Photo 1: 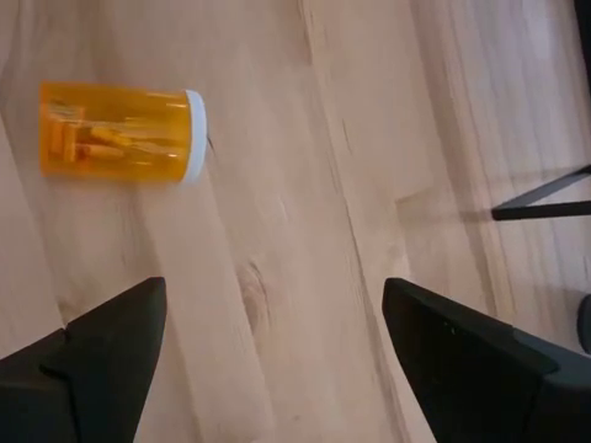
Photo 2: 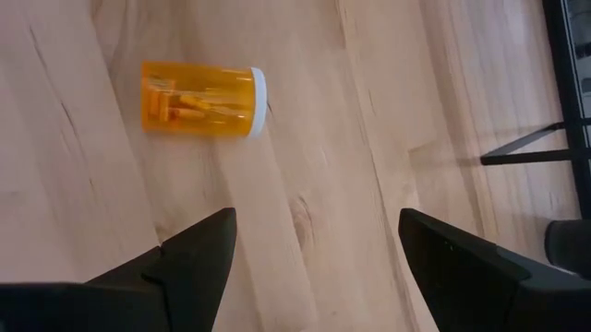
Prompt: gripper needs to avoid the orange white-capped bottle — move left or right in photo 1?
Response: right

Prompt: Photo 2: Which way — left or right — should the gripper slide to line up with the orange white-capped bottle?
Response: left

